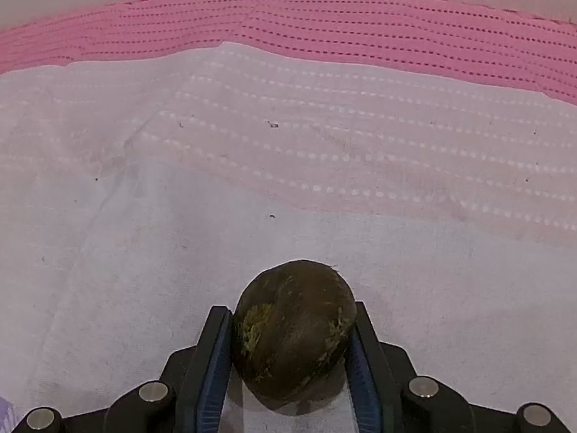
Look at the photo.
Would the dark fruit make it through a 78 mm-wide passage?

Yes.

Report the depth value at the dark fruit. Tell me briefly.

96 mm, roughly.

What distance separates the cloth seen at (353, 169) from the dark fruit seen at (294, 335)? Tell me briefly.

That's roughly 98 mm.

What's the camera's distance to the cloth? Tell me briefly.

Maybe 174 mm.

